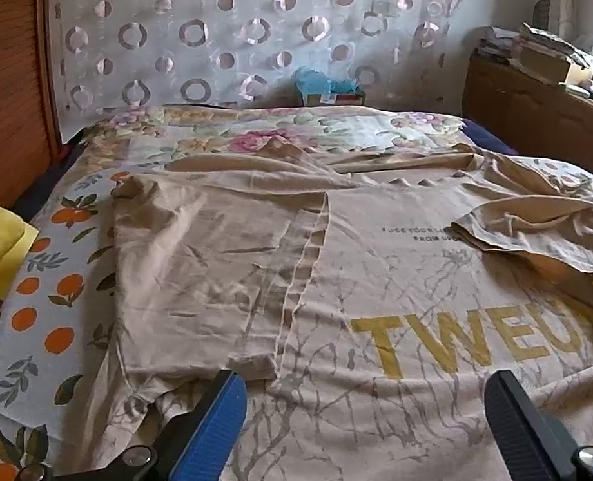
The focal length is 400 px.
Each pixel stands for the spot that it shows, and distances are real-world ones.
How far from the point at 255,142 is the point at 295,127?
0.573ft

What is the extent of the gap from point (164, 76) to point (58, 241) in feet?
6.15

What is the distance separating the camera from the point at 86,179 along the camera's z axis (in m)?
0.38

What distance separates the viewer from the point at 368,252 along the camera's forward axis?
0.27 metres

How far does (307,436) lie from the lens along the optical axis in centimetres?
15.9

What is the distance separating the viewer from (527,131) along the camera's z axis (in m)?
1.68

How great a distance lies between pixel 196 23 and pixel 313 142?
1.14 metres

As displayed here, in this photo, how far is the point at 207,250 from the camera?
27.0 cm

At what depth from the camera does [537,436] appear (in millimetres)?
68

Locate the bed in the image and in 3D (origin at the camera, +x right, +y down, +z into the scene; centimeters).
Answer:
[53, 309], at (-16.2, 4.0, 22.4)

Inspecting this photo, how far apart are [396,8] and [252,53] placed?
0.79 m

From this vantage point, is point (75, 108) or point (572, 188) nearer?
point (572, 188)

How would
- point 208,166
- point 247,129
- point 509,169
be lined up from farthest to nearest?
point 247,129 > point 509,169 > point 208,166

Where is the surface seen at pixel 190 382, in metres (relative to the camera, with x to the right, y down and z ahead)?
(-0.052, 0.065, 0.176)

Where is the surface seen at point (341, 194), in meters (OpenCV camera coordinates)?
(0.038, -0.040, 0.338)

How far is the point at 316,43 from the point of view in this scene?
6.344 ft

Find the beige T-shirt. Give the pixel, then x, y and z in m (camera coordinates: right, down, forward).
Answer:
[349,296], at (0.032, 0.033, 0.235)

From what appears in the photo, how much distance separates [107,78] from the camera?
180.5 cm

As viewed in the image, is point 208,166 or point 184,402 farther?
point 208,166
